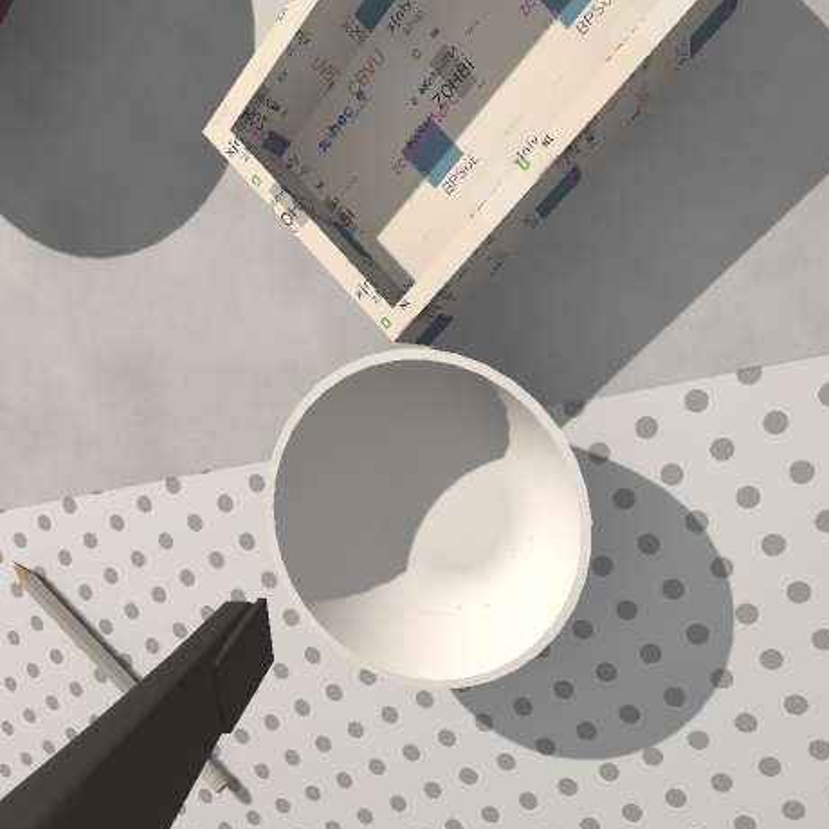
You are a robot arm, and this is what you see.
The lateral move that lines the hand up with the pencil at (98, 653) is 7 in to the left.
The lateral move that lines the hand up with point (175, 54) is 5 in to the left.
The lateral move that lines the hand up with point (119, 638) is 7 in to the left.
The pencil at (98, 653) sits 10 in from the camera.
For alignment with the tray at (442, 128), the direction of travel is left.
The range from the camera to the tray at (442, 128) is 8 in.
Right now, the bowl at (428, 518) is 4 in from the gripper tips.
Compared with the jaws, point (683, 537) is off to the right.
